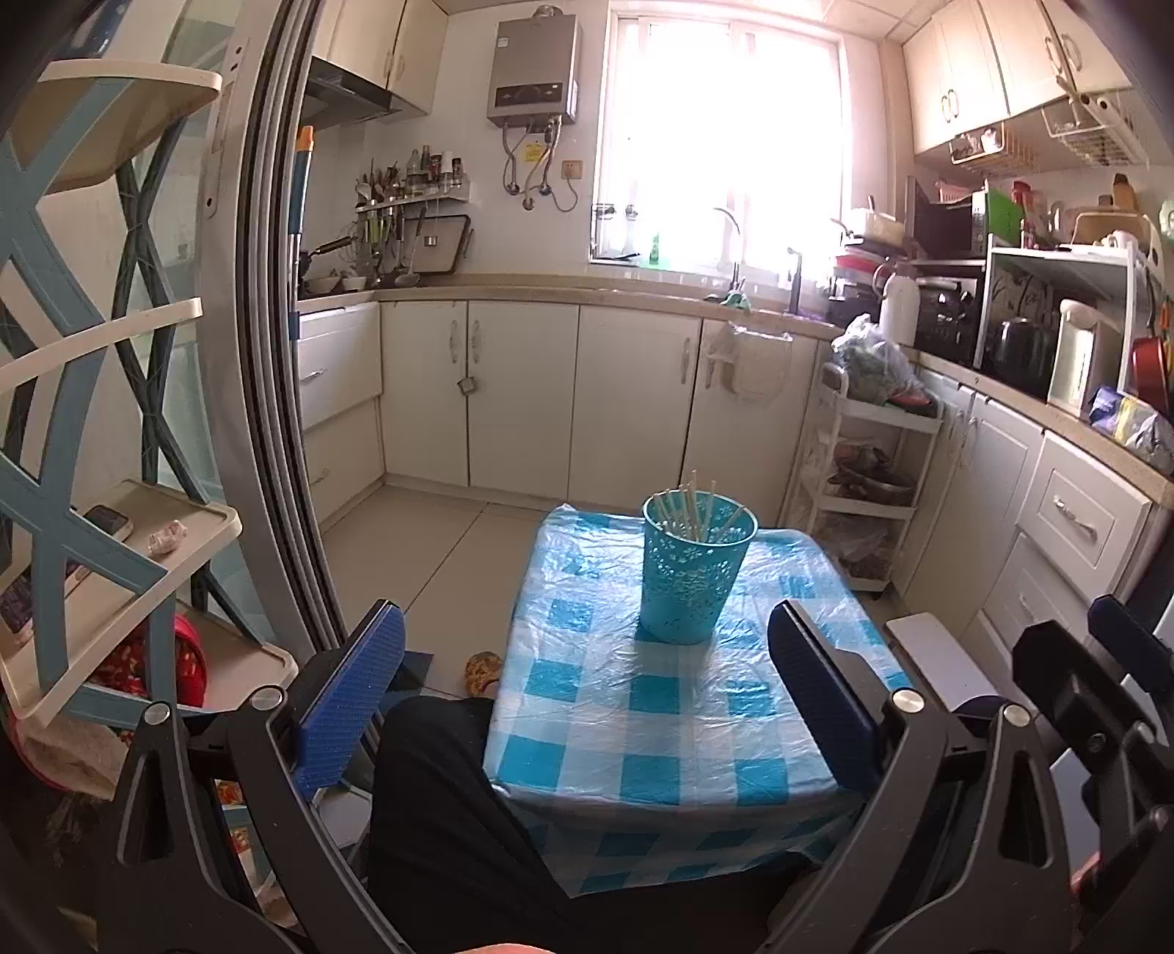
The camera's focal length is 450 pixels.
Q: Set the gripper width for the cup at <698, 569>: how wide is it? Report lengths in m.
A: approximately 0.111m
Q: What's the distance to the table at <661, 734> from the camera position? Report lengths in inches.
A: approximately 15.5in
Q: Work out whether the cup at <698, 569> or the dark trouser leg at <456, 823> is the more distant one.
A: the cup
